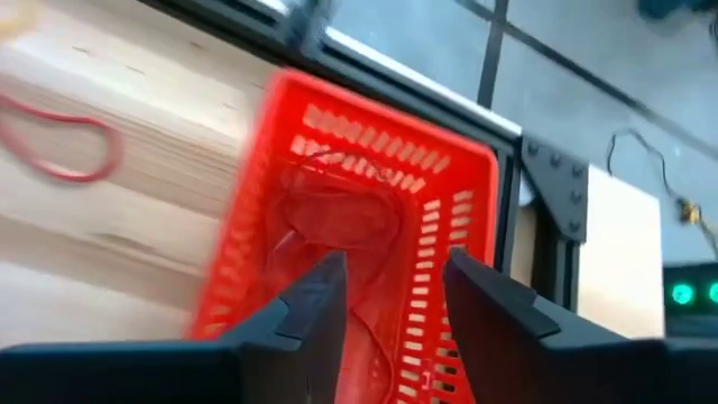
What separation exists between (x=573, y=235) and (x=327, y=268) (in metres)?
0.207

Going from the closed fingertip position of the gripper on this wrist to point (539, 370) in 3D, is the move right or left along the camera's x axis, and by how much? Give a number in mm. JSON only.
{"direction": "right", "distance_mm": 17}

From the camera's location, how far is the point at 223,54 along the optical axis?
202 millimetres

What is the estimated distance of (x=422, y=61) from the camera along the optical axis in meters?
1.404

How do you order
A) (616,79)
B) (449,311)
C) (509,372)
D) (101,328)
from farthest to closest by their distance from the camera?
(616,79), (101,328), (449,311), (509,372)

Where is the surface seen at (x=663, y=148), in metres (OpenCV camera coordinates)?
(1.560, -0.276, 1.891)

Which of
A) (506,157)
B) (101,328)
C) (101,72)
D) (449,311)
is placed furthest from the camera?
(506,157)

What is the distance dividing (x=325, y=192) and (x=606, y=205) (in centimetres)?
23.0

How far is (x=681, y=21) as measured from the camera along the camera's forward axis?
7.676ft

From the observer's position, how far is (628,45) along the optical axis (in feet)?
6.662

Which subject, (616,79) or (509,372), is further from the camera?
(616,79)

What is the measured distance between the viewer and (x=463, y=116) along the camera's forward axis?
0.233 meters

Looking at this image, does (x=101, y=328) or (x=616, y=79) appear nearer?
(x=101, y=328)

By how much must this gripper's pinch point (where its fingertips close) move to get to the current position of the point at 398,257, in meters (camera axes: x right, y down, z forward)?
(0.008, 0.013, 0.098)

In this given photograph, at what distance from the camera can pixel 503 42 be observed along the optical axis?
5.315 ft

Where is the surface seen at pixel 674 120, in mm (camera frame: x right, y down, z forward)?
(1718, -449, 2007)

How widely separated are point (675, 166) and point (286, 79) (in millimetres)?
2412

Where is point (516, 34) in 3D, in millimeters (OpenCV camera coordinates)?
(695, -771, 1669)

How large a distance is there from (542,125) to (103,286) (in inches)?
67.48

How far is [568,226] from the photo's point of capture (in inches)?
9.27

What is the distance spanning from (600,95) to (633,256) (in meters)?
1.883

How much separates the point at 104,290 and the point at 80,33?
0.126 m

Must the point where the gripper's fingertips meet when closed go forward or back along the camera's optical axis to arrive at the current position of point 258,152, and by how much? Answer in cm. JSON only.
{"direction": "forward", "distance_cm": 2.7}

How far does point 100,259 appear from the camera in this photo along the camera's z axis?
157mm

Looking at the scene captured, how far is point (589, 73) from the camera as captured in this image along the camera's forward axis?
181.5 centimetres

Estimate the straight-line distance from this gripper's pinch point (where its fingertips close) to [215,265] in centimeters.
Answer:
6.1

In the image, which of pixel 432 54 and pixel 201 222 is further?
pixel 432 54
